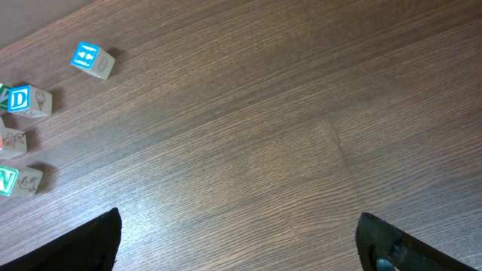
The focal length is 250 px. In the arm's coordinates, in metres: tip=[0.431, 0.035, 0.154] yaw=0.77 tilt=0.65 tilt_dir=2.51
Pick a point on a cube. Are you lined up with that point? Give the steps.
Cube: at (93, 60)
Going straight down, the gripper lands at: (259, 201)
Gap right in the image: about -0.193 m
Gap up in the image: about 0.158 m
Image right, in the arm's axes = (cos(yaw), sin(yaw)) = (cos(0.77), sin(0.77)) = (0.718, 0.696)
Image up, in the arm's axes = (-sin(yaw), cos(yaw)) = (-0.696, 0.718)
Move = gap right * image right + gap up * image up = -0.193 * (0.718, 0.696) + 0.158 * (-0.696, 0.718) = (-0.249, -0.021) m
New position = tip + move = (0.431, 0.035) + (-0.249, -0.021) = (0.182, 0.014) m
Distance to move = sqrt((-0.249)^2 + (-0.021)^2) = 0.250 m
Lined up (within 0.02 m)? 0.250 >= 0.02, so no
